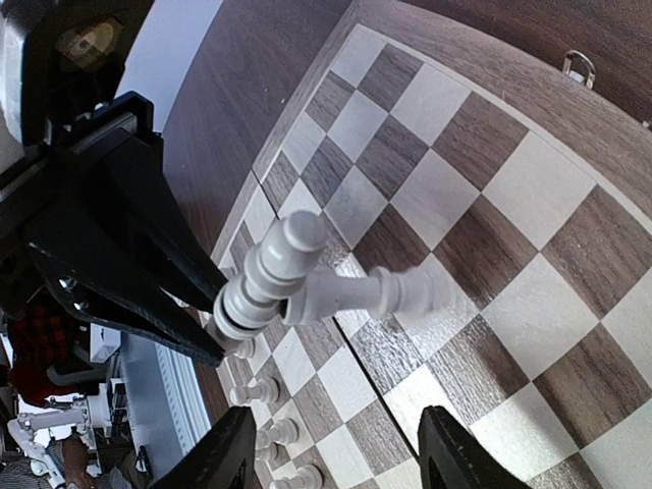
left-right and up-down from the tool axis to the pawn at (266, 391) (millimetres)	left: 40 / down: 69
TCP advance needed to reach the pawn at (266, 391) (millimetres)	74
